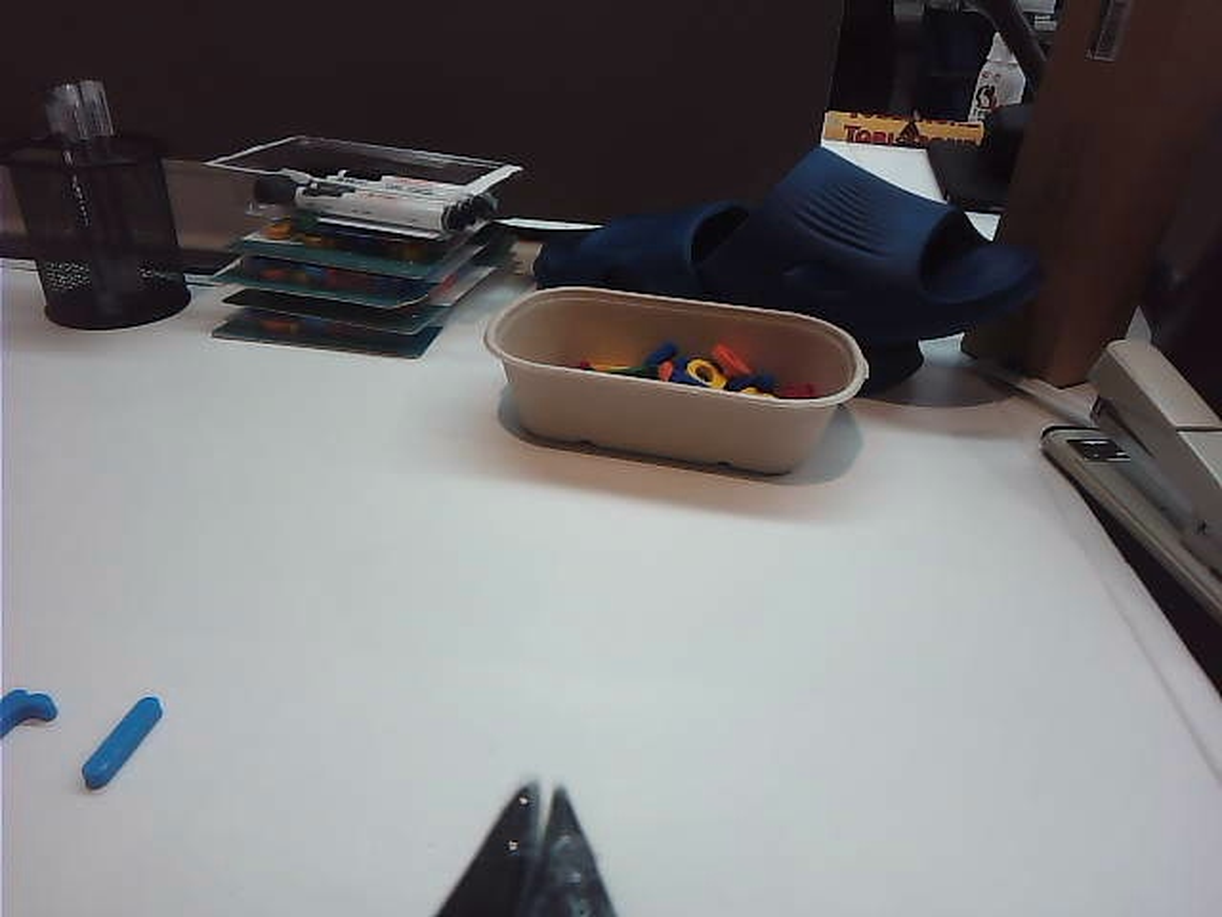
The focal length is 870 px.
(1) In pixel coordinates with the origin at the top-left and y increasing downward, which has the smaller y value: the stapler or the light-blue bar?
Solution: the stapler
(2) If a robot told to pick up whichever of the light-blue bar or the stapler is on the right grabbed the wrong one, which did it grab?
Solution: the light-blue bar
(3) Which side edge of the image, left or right, would the stapler reach if pushed sideways along the longest route out?
Solution: left
(4) Pulling the light-blue bar toward the side edge of the photo it's closest to: right or left?
Solution: left
(5) Were both items moved onto the same ray from the camera without changing their distances, which would be the occluded one, the light-blue bar or the stapler?
Solution: the stapler
